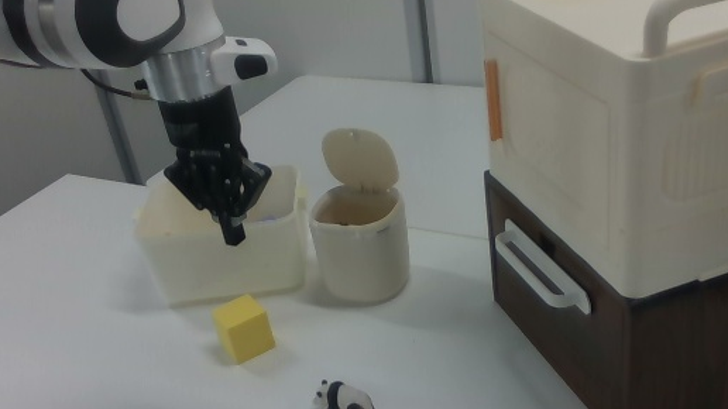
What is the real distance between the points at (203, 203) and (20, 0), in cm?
28.1
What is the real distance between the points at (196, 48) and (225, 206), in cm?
17.9
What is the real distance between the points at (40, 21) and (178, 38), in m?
0.12
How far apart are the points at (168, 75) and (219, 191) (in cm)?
13.8
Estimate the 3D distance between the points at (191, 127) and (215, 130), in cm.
2.3
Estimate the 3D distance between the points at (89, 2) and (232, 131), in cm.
20.6
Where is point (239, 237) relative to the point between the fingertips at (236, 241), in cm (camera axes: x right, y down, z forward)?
0.6, -0.4, -1.6
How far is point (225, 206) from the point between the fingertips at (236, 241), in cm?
5.4
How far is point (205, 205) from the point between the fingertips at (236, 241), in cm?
5.5
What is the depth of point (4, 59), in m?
0.77
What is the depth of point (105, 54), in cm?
72.3
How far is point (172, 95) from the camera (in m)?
0.83
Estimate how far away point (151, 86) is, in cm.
83.3
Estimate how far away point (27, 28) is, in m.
0.73
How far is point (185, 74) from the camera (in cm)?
81.5
